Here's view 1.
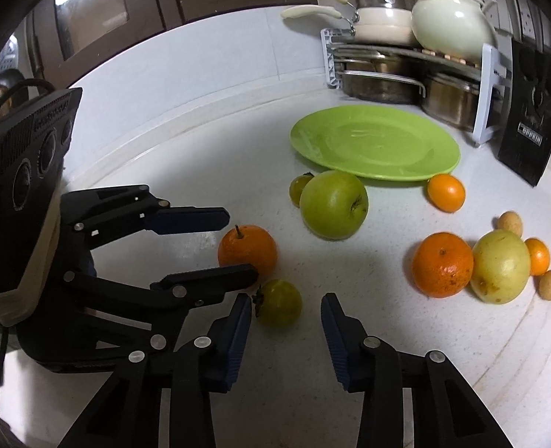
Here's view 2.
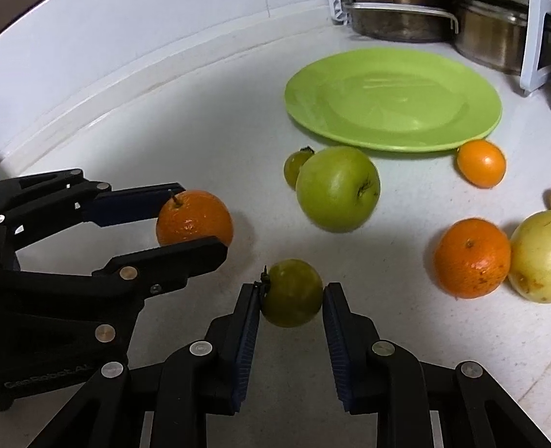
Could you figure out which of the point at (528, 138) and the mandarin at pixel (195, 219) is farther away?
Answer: The point at (528, 138)
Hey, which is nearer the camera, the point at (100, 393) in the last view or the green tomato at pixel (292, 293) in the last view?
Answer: The point at (100, 393) in the last view
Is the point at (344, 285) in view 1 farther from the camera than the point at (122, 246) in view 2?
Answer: No
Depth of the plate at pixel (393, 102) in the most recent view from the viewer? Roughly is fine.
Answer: 0.26 meters
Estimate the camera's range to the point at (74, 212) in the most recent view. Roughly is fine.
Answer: 0.13 meters
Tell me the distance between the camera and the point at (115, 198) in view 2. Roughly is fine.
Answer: 0.14 meters
